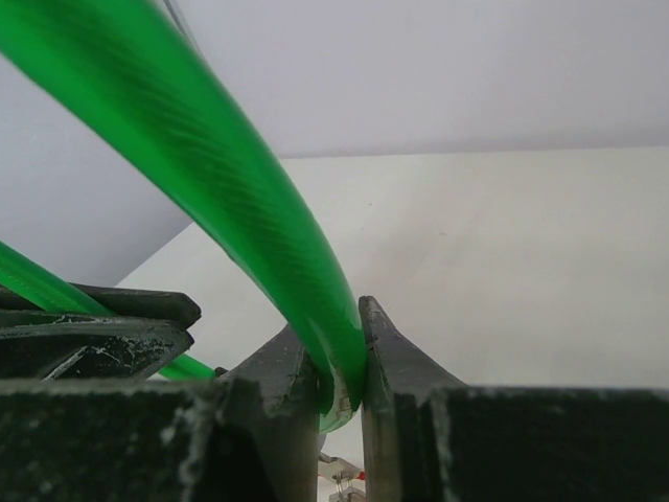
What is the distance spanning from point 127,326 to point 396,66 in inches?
20.98

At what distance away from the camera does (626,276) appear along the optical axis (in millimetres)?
348

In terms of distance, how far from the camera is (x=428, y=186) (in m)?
0.57

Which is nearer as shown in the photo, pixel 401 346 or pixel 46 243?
pixel 401 346

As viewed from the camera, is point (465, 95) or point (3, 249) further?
point (465, 95)

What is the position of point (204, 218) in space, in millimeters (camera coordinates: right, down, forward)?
(-18, -5, 63)

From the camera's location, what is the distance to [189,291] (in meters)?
0.57

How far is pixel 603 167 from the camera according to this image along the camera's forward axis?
0.47 m

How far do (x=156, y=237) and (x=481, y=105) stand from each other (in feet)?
1.85

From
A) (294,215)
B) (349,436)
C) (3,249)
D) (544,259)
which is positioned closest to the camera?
(294,215)

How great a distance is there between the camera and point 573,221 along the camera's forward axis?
0.42 metres

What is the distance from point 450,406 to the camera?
0.112ft

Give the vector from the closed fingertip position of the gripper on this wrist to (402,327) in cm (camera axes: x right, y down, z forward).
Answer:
(5.8, 4.9, 24.2)

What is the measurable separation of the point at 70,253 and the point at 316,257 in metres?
0.72

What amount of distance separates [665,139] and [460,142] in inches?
9.18

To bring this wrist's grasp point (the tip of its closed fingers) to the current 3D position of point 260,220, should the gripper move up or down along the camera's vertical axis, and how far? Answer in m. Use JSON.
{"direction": "up", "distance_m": 0.023}

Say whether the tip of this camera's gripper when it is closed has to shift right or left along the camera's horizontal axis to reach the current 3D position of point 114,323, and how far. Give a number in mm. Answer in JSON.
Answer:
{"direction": "left", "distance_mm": 83}

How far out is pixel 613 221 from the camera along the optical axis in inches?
15.83

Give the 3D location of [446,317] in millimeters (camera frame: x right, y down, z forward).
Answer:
(96, 57, 383)

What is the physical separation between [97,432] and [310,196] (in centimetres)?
64.0

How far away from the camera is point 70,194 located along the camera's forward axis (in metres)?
0.67

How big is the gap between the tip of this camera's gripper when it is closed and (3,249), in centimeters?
11.8

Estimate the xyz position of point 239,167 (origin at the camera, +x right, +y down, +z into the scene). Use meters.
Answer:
(-0.013, -0.011, 0.060)

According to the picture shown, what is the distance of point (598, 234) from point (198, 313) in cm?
36.1

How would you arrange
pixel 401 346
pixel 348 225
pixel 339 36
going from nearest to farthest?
1. pixel 401 346
2. pixel 348 225
3. pixel 339 36

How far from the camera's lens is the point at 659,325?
1.000 ft

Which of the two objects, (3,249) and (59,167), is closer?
(3,249)
